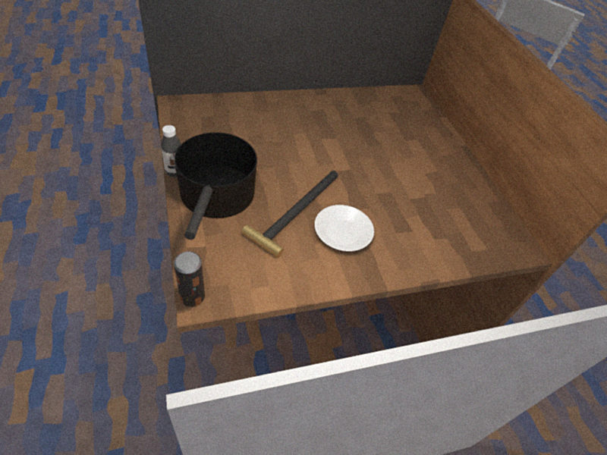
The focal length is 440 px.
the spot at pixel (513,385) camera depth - 1.036 m
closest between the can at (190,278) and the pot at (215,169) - The can
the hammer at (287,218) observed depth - 1.111 m
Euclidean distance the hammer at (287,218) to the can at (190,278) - 0.328 m
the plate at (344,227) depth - 1.140 m
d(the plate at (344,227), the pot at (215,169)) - 0.391 m
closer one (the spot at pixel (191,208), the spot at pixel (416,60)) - The spot at pixel (191,208)
